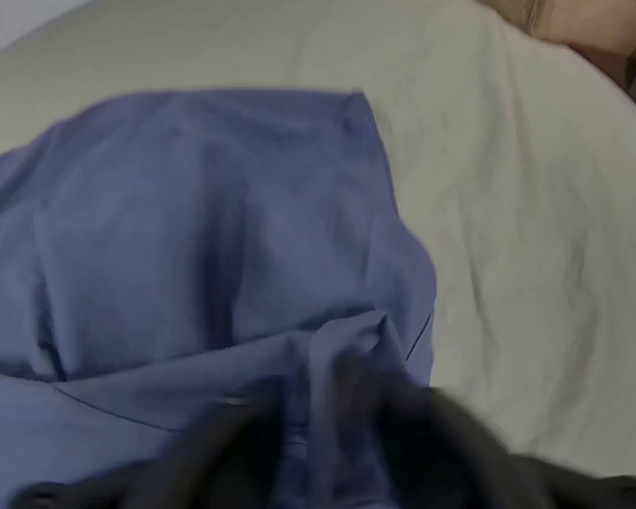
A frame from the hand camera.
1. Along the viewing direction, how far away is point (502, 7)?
The depth of point (502, 7) is 33.1 cm.
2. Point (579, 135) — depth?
The photo places point (579, 135) at a depth of 20.1 cm.
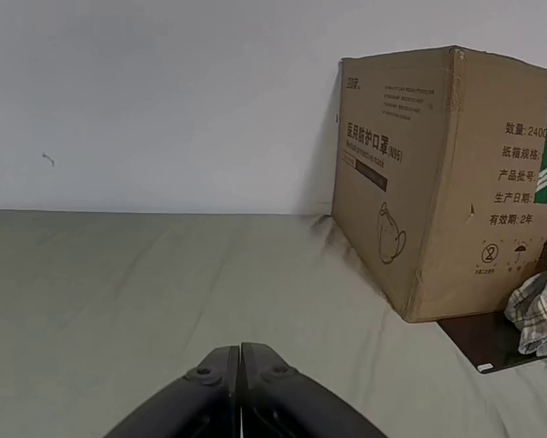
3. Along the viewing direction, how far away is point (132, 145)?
The depth of point (132, 145) is 108.1 cm.
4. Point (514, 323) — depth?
The photo places point (514, 323) at a depth of 64.4 cm.
